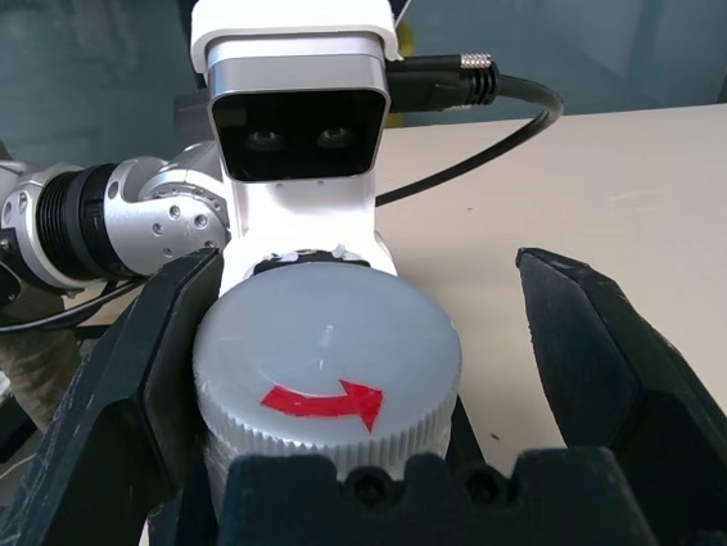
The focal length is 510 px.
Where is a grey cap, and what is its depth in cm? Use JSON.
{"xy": [284, 391], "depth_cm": 9.1}
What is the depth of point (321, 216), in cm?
18.4
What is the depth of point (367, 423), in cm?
8.6
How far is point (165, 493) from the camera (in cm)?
8.7
